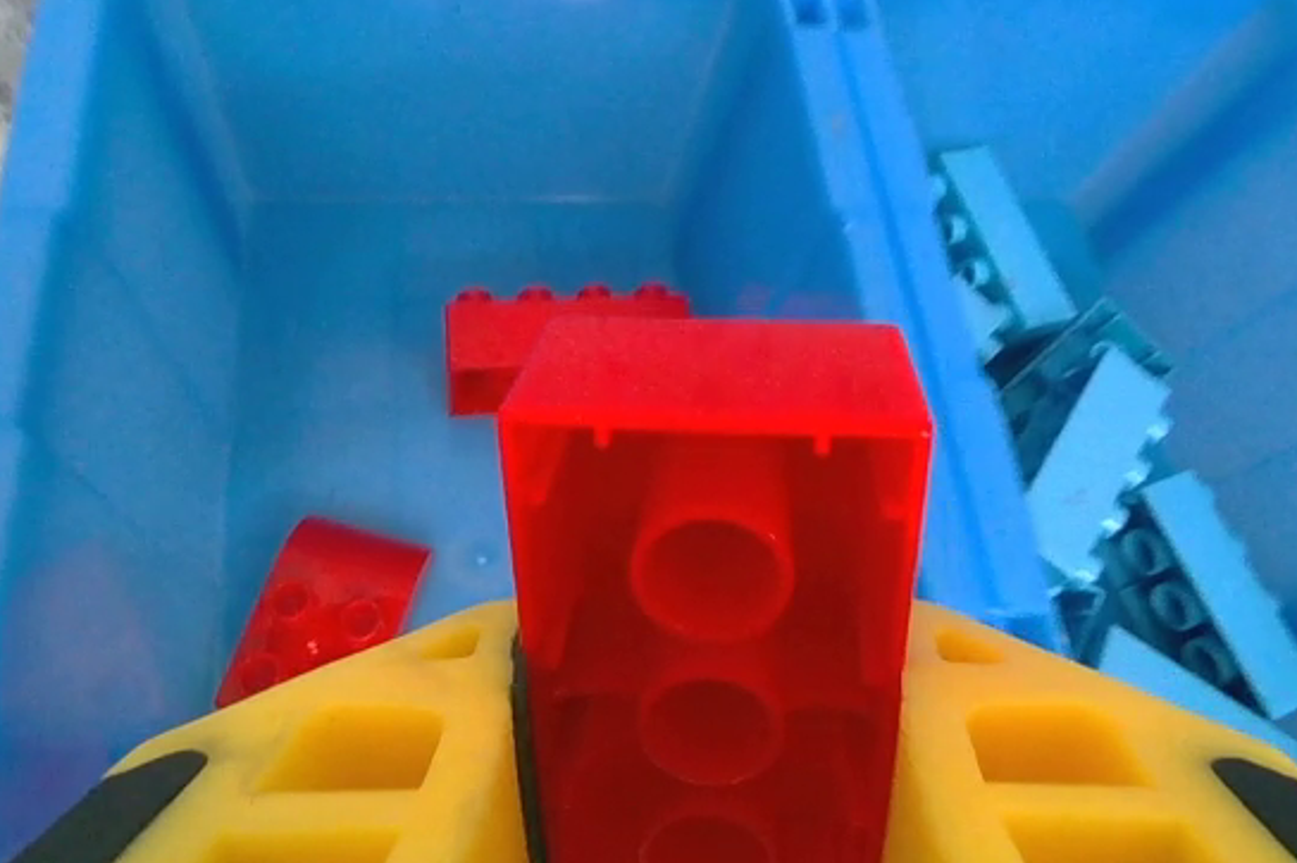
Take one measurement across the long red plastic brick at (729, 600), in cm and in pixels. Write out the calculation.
True span ≈ 2.9 cm
Edge pixels: (518, 600), (909, 600)
Span in pixels = 909 - 518 = 391 px
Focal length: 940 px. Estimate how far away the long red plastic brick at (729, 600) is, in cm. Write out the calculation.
Depth = focal length · true span / span in pixels = 940 · 2.9 / 391 = 7.0 cm
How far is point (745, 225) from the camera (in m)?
0.232
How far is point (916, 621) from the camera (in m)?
0.083
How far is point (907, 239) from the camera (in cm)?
18.0
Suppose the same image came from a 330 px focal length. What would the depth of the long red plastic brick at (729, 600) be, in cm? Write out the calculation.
Depth = focal length · true span / span in pixels = 330 · 2.9 / 391 = 2.4 cm
